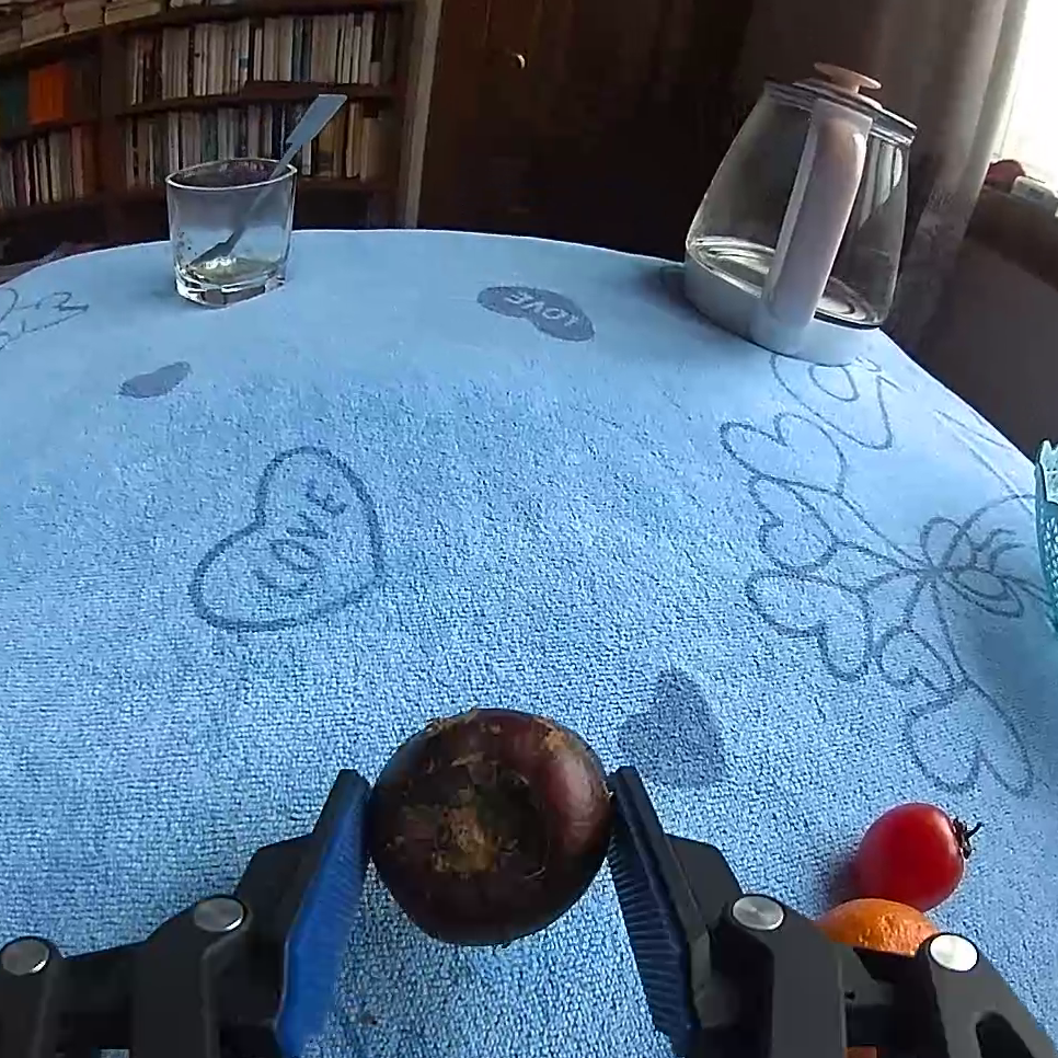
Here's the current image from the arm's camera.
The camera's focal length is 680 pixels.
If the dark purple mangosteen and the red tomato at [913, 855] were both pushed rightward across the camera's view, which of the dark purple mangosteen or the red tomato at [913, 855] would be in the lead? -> the red tomato
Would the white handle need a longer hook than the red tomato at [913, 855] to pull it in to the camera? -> yes
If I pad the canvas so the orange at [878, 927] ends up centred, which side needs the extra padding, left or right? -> right
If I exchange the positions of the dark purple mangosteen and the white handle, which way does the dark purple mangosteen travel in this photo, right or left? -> right
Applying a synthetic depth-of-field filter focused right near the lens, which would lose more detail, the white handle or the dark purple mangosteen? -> the white handle
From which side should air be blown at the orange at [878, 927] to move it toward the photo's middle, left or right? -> right
